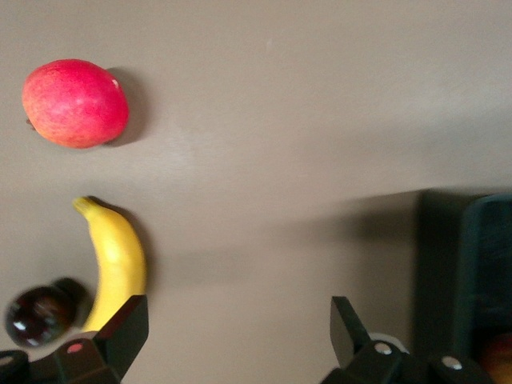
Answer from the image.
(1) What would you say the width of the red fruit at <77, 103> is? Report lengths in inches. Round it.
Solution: About 3 in.
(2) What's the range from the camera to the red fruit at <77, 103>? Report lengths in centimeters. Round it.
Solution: About 24 cm.
